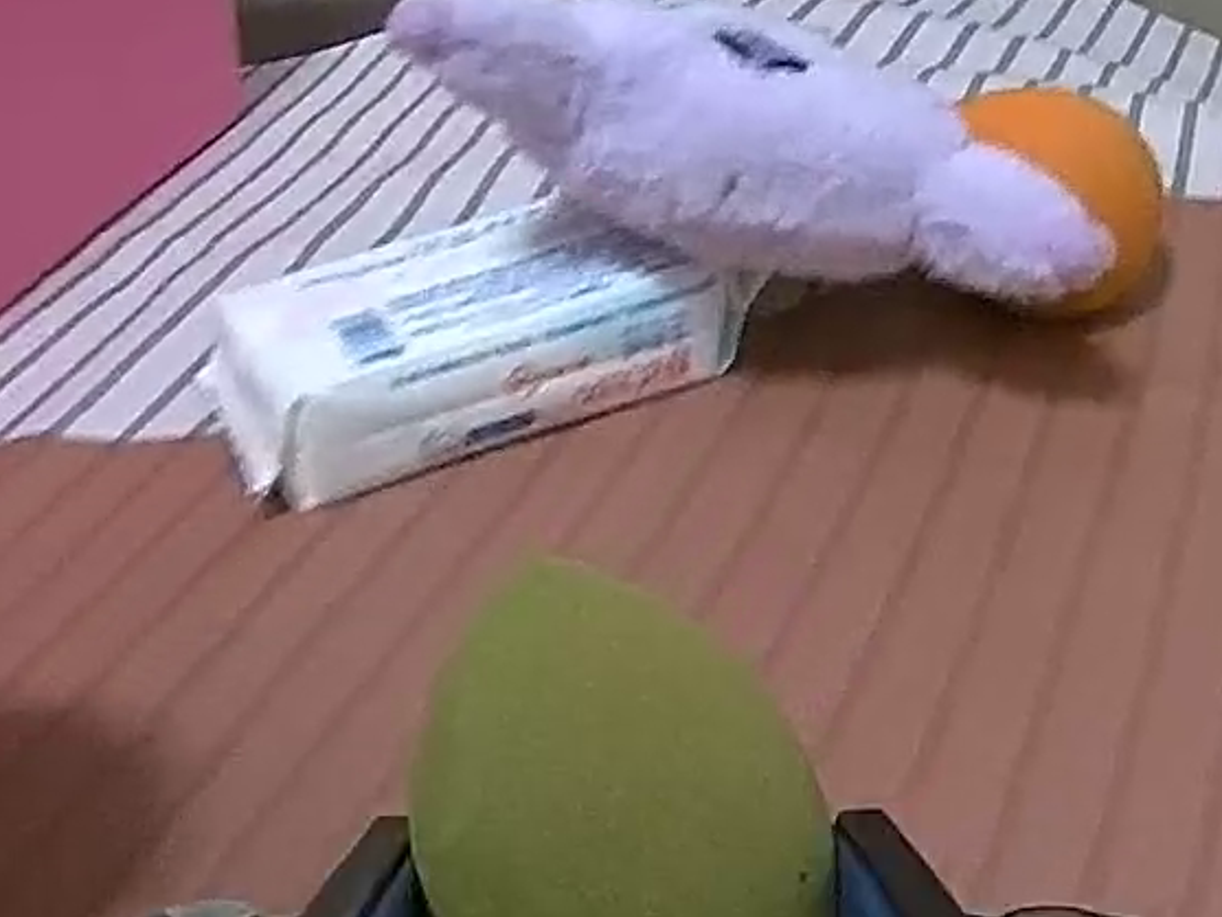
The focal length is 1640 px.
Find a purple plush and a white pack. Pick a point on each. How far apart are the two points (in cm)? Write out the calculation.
Purple plush: at (757, 137), depth: about 24.4 cm
White pack: at (468, 345), depth: about 25.7 cm
Difference in the image plane: about 5.4 cm
Depth difference = 25.7 - 24.4 = 1.3 cm
Distance = sqrt(difference in the image plane^2 + depth difference^2) = sqrt(5.4^2 + 1.3^2) = 5.6 cm
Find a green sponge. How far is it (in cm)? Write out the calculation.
Pixel: (626, 872)
Edge pixels: (430, 916), (818, 782)
Size in pixels = sqrt((818 - 430)^2 + (916 - 782)^2) = 410 px
Real size: about 3.4 cm
Distance from the camera = focal length * real size / size in pixels = 1640 * 3.4 / 410 = 13.6 cm
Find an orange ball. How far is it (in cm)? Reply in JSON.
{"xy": [1087, 170], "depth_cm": 26.2}
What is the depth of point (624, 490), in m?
0.258
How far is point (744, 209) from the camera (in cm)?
24.8
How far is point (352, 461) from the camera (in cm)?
25.7
